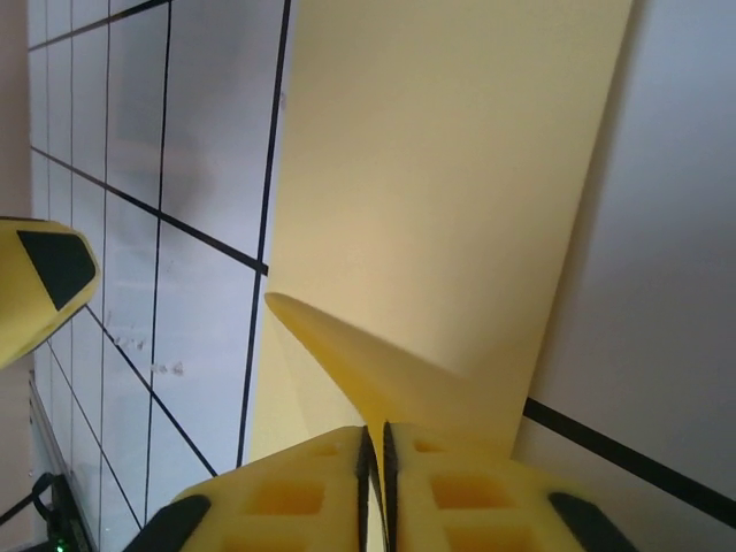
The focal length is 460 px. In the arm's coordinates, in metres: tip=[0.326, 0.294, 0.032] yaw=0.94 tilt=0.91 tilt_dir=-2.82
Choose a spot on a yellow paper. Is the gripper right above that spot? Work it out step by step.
Yellow paper: pixel (441, 125)
Going straight down, the gripper lands at: (436, 427)
Offset right in the picture ≈ 0.006 m
Offset up in the picture ≈ 0.069 m
Picture right, in the arm's axes = (cos(yaw), sin(yaw)) = (cos(0.94), sin(0.94)) = (0.590, 0.808)
Picture up, in the arm's axes = (-sin(yaw), cos(yaw)) = (-0.808, 0.590)
Move = offset right × picture right + offset up × picture up = 0.006 × (0.590, 0.808) + 0.069 × (-0.808, 0.590) = (-0.052, 0.046) m
Target = tip + move = (0.326, 0.294) + (-0.052, 0.046) = (0.274, 0.340) m
Length of the move = √((-0.052)² + 0.046²) = 0.069 m
Lined up (within 0.02 m)? 0.069 ≥ 0.02, so no
